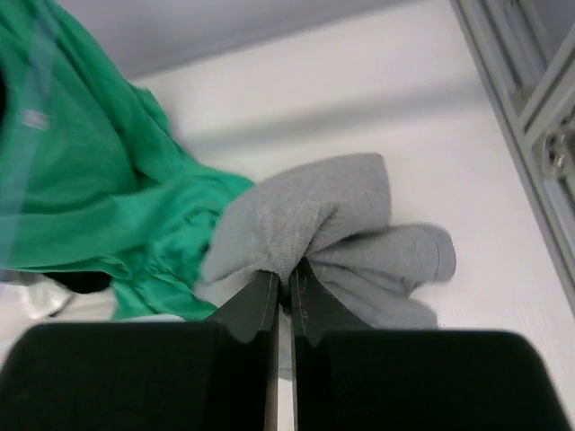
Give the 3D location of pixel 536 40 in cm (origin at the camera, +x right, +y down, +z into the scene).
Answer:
(32.8, -23.7, 45.9)

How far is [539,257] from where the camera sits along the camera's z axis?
14.95 inches

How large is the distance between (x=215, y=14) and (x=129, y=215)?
1.287ft

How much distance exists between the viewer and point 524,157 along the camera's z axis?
404mm

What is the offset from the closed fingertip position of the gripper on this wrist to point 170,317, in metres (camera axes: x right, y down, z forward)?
(-0.120, 0.082, 0.208)

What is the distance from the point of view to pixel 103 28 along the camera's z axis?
59.1 centimetres

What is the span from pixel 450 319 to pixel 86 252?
38.4cm

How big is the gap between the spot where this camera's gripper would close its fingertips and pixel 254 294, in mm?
53

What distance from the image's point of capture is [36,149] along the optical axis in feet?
1.066

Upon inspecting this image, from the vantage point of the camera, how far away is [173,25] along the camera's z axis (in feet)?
1.948

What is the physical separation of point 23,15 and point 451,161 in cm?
48.9

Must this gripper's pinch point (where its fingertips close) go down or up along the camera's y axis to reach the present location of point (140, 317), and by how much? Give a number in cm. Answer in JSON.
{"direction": "down", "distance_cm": 9.2}

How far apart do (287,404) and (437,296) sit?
0.208m

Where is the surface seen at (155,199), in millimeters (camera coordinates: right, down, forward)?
(-156, -24, 412)

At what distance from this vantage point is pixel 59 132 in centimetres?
34.9

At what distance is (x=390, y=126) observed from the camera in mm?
484

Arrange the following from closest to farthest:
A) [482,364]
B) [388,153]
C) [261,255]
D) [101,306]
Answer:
[482,364] < [261,255] < [388,153] < [101,306]

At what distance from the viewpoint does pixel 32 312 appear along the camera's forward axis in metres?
0.494

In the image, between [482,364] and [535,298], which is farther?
[535,298]

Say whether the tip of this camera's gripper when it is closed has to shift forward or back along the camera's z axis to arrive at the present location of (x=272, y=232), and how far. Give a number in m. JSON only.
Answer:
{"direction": "back", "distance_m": 0.024}

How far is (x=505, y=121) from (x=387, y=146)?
0.468ft

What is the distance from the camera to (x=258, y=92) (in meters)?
0.567

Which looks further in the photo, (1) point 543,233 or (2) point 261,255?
(1) point 543,233

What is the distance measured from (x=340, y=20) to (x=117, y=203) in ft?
1.514

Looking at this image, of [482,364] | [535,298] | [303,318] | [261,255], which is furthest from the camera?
[535,298]

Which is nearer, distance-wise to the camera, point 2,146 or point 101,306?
point 2,146

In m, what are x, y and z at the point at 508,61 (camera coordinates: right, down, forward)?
(0.276, -0.199, 0.435)
